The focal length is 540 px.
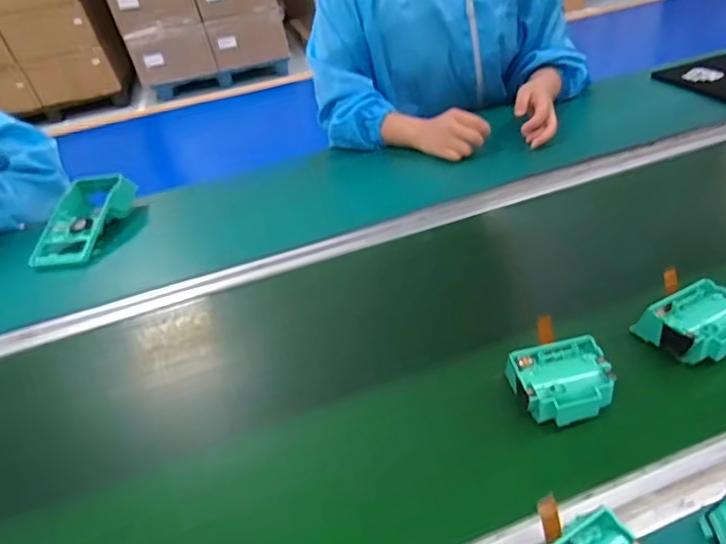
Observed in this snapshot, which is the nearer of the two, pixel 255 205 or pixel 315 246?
pixel 315 246

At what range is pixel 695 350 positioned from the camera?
42.9 cm

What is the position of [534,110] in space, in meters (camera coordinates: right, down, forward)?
(0.271, -0.252, 0.832)

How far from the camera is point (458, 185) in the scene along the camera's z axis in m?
0.837

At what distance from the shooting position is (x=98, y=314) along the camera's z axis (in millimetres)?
715

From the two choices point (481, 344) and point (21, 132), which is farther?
point (21, 132)

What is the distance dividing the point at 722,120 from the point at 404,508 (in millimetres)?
803

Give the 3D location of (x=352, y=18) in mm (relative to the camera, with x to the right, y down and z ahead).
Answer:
(-14, -419, 916)

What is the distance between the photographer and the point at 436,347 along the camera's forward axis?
845 millimetres

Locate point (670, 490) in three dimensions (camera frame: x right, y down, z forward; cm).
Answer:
(22.0, 15.6, 36.2)

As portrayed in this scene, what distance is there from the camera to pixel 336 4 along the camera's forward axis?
921 millimetres

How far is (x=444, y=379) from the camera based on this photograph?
84.4 cm

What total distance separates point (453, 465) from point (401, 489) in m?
0.090

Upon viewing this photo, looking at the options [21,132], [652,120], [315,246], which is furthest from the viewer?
[21,132]

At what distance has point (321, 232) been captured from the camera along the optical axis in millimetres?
915

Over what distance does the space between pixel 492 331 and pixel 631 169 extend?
0.310 metres

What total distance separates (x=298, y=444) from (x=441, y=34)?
70.7cm

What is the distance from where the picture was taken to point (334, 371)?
2.829ft

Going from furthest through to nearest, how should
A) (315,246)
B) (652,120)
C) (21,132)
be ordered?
1. (21,132)
2. (652,120)
3. (315,246)

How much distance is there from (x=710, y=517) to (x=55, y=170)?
3.460 ft

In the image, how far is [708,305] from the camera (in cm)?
45.3

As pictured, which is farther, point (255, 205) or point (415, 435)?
point (255, 205)

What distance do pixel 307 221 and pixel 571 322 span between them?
45.6 cm
